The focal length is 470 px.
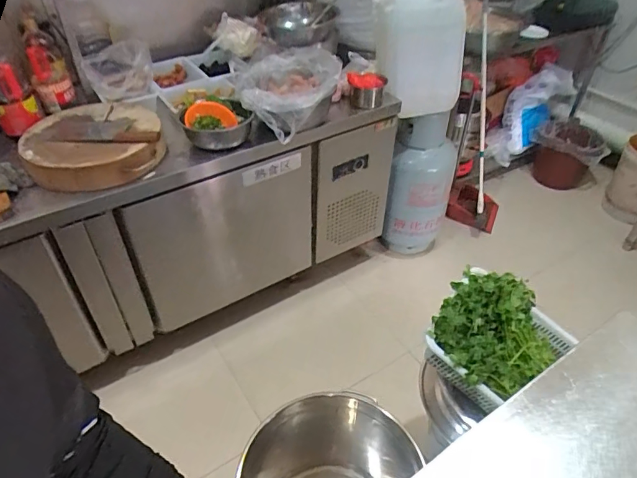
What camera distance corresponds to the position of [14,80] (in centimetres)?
129.5

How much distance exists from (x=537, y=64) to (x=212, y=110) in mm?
1139

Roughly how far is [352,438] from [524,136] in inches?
57.44

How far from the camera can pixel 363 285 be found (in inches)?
78.05

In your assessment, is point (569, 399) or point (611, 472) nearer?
point (611, 472)

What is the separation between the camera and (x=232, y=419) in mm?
1652

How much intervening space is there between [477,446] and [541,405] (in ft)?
0.416

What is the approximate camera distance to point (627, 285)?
1.993 m

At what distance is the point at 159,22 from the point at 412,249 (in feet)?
4.331

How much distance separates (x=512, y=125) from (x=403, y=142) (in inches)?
25.42

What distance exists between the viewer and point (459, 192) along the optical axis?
6.791ft

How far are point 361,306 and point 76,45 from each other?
1358 millimetres

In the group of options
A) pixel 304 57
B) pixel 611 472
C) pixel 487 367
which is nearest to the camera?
pixel 611 472

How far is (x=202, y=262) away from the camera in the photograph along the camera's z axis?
7.321 feet

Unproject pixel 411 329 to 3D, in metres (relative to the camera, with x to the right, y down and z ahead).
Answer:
(0.359, 0.350, 1.805)

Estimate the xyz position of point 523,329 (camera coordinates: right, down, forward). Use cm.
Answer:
(47.2, 21.0, 107.6)

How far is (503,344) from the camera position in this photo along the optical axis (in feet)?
3.511

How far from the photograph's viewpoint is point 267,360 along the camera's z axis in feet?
5.836

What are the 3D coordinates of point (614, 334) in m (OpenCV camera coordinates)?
(0.510, 0.165, 0.804)

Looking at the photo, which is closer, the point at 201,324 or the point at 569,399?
the point at 569,399

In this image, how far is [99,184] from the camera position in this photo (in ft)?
3.910

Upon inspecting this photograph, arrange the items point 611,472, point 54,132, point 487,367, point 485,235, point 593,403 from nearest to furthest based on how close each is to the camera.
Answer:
1. point 611,472
2. point 593,403
3. point 487,367
4. point 54,132
5. point 485,235

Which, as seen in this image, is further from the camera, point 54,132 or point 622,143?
point 622,143
